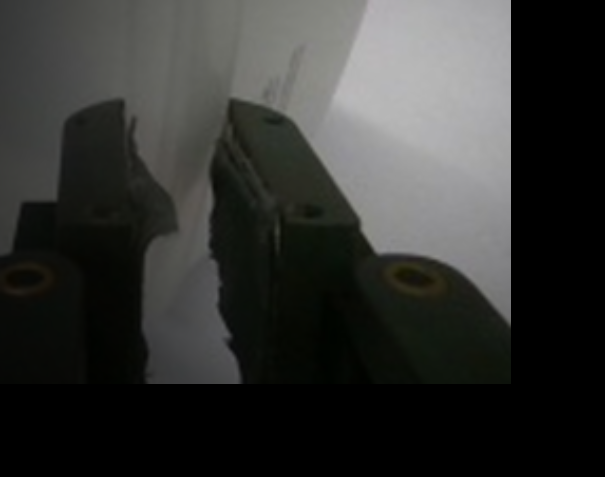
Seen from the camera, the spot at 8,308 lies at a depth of 6 centimeters.
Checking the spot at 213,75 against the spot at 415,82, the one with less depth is the spot at 213,75.
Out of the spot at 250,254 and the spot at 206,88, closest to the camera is the spot at 250,254.
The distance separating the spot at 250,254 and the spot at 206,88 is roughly 3 centimeters.
